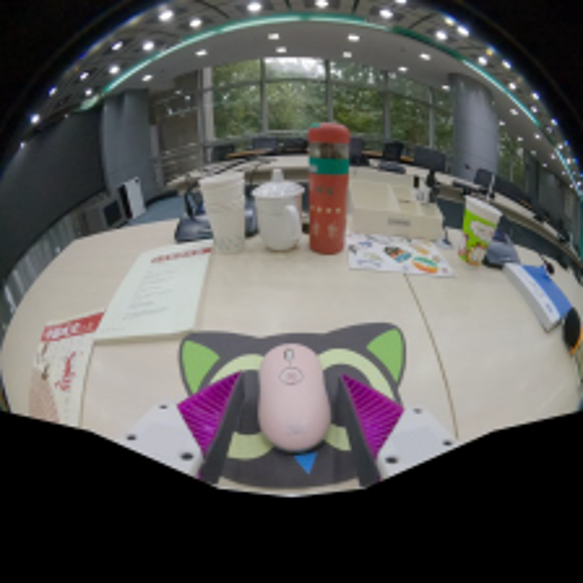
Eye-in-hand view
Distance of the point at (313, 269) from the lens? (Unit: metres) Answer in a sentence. Seen from the camera, the point at (313, 269) lies at a depth of 0.360 m.
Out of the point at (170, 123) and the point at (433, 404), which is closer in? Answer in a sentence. Of the point at (170, 123) and the point at (433, 404), the lower depth value goes to the point at (433, 404).
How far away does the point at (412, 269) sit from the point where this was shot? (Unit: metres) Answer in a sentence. The range from the camera to the point at (412, 269) is 0.352 m.
